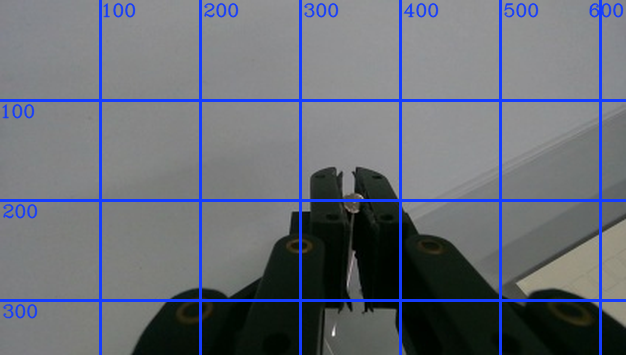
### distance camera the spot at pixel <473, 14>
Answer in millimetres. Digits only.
217

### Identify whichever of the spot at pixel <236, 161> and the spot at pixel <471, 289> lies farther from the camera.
spot at pixel <236, 161>

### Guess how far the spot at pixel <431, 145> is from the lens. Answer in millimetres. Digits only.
173

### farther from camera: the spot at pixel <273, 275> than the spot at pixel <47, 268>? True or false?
False.

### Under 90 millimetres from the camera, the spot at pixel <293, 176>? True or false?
False.

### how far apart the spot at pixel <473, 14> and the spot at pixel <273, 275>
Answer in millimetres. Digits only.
233

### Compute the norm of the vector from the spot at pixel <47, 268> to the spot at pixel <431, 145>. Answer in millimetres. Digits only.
181

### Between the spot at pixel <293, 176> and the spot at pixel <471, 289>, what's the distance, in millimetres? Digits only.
104

